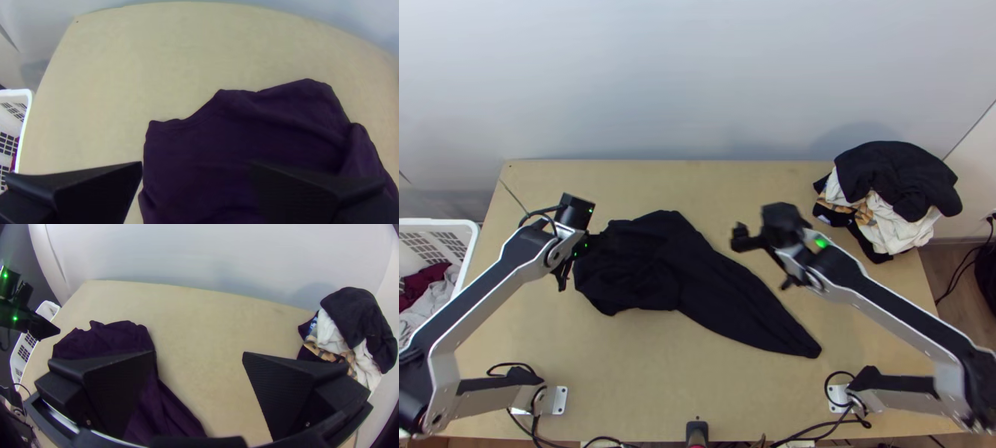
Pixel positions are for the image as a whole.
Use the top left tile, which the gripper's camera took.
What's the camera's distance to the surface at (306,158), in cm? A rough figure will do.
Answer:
21 cm
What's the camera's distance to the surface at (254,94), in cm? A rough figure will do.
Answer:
24 cm
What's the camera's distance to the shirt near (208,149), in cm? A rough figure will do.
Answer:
22 cm
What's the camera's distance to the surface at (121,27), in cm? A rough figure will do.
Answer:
33 cm
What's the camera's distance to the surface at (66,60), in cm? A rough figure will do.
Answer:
30 cm
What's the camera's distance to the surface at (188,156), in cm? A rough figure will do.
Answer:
22 cm
